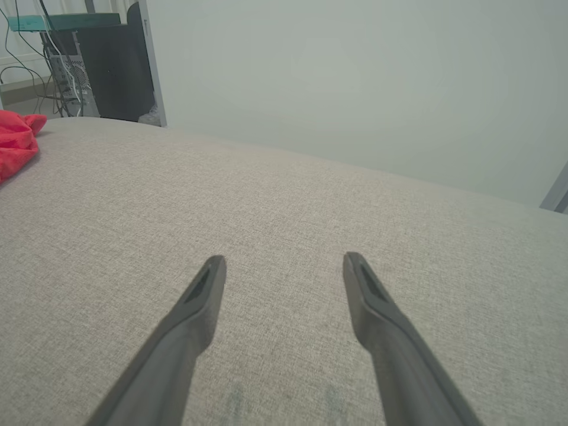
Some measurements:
### Depth of the dark computer tower at pixel x=115, y=71 from the viewer? Tell me briefly.
Maybe 127.3 centimetres.

### What distance is there between the pale wall at pixel x=346, y=89 and the dark computer tower at pixel x=115, y=71? Tell me briefly.
About 112.1 centimetres, straight-line.

### Check which of point x=225, y=131 and the pale wall at pixel x=346, y=89 is farther from the camera. Answer in a sentence.
Point x=225, y=131 sits farther back.

### How far away from the viewer does point x=34, y=194 sit? Answer in a sentence.
The depth is 29.0 centimetres.

